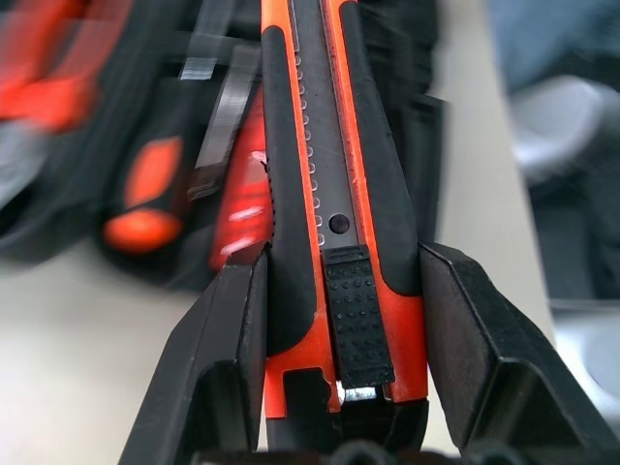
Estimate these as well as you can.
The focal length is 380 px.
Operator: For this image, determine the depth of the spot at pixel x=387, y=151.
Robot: 10.6 cm from the camera.
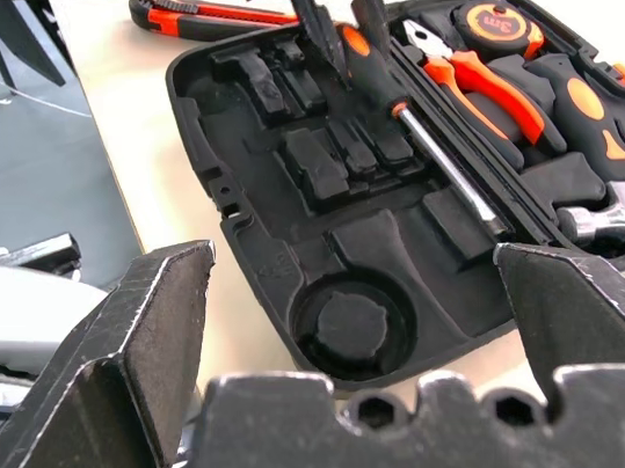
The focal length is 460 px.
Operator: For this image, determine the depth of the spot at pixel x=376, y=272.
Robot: 21.9 cm from the camera.
